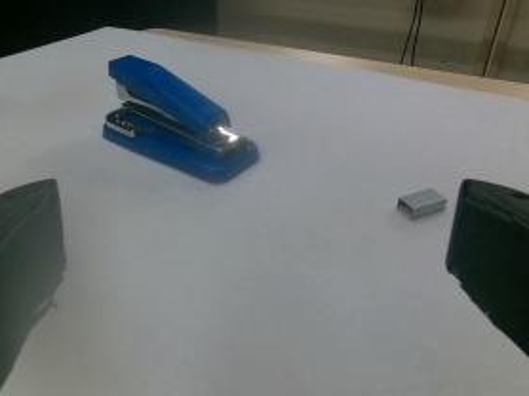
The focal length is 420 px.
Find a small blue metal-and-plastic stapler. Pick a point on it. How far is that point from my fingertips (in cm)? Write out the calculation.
Where the fingertips would meet: at (249, 191), depth: about 11.2 cm
Small blue metal-and-plastic stapler: at (168, 124), depth: about 30.4 cm
Ahead = object depth - fingertip depth = 30.4 - 11.2 = 19.2 cm
Right of the fingertips: about -4.4 cm
Down from the fingertips: about -3.7 cm
Total distance = sqrt(ahead^2 + right^2 + down^2) = sqrt(19.2^2 + (-4.4)^2 + (-3.7)^2) = 20.0 cm
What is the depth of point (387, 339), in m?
0.17
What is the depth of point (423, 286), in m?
0.19
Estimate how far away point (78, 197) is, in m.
0.27
